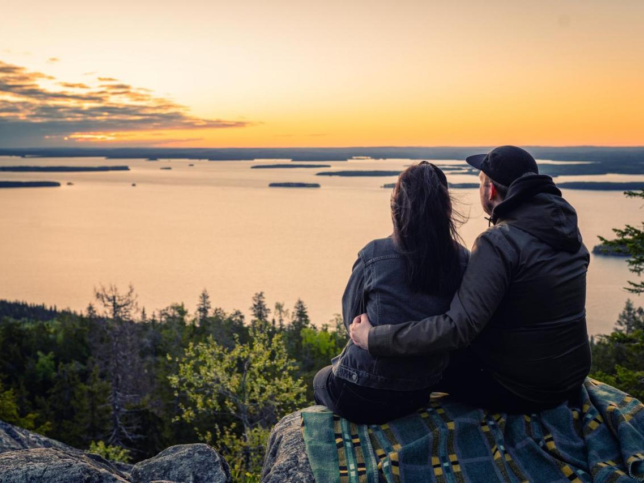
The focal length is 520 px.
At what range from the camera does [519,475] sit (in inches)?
135

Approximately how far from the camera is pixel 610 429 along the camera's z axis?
12.1 feet

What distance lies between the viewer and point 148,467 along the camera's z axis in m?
4.80

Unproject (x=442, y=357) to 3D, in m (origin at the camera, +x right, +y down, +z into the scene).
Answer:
(0.83, 0.80, 3.55)

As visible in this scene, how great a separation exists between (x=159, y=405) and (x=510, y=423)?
35.4m

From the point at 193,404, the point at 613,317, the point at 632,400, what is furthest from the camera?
the point at 613,317

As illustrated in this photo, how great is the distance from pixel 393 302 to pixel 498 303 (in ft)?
2.17

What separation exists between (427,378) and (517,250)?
3.52ft

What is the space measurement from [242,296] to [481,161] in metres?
74.7

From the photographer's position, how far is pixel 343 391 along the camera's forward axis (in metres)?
3.74

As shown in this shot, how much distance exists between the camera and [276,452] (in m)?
4.09

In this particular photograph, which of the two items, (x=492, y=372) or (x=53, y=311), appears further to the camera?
(x=53, y=311)

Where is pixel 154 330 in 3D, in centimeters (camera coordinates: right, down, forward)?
(-1861, 991, 5765)

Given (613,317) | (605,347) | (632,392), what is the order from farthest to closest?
1. (613,317)
2. (605,347)
3. (632,392)

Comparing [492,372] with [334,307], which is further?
[334,307]

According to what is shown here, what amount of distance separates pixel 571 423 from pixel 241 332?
4580 centimetres

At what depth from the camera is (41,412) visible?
108 feet

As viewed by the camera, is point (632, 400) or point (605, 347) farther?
point (605, 347)

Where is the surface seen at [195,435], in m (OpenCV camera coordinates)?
(-6.65, 10.24, 27.24)

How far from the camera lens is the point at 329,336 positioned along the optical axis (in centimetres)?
5502

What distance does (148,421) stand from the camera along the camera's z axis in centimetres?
3138

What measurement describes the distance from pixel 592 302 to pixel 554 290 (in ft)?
227

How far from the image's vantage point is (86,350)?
50.8m
